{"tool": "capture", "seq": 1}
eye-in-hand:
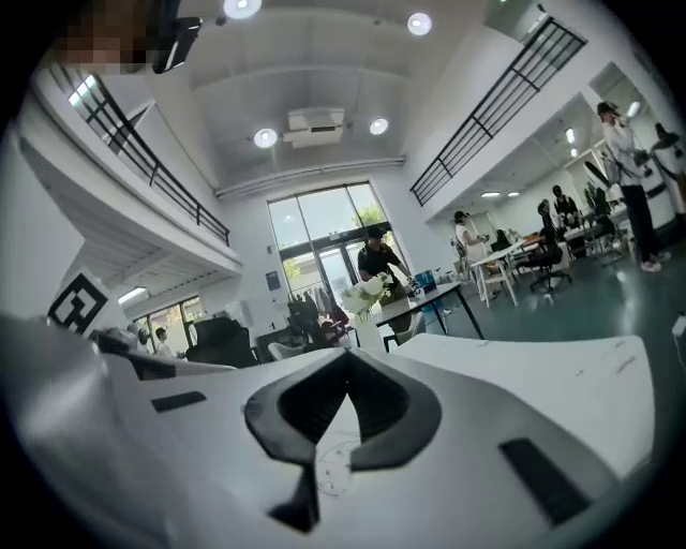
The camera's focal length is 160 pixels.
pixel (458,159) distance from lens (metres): 3.04
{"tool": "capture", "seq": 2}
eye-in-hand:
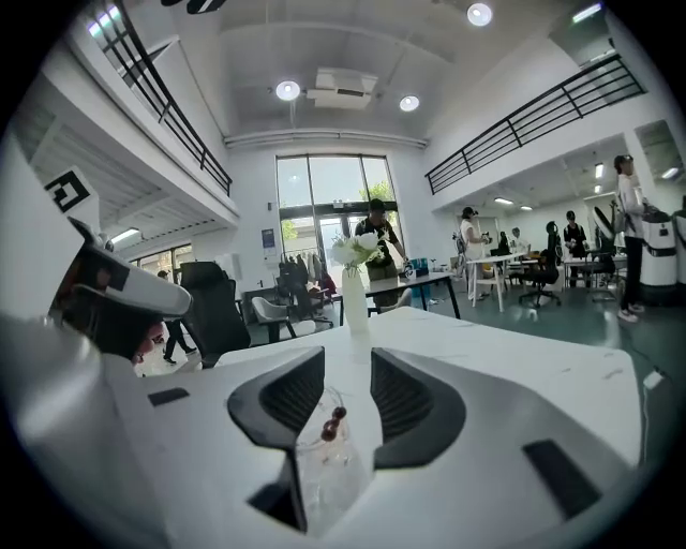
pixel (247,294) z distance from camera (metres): 3.46
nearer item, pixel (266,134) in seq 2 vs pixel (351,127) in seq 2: pixel (266,134) in seq 2
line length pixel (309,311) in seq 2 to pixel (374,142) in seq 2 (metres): 5.39
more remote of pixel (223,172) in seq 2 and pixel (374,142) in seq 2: pixel (374,142) in seq 2
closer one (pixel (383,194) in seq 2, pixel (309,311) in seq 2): pixel (309,311) in seq 2
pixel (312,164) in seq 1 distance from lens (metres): 4.44
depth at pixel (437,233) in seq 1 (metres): 4.85
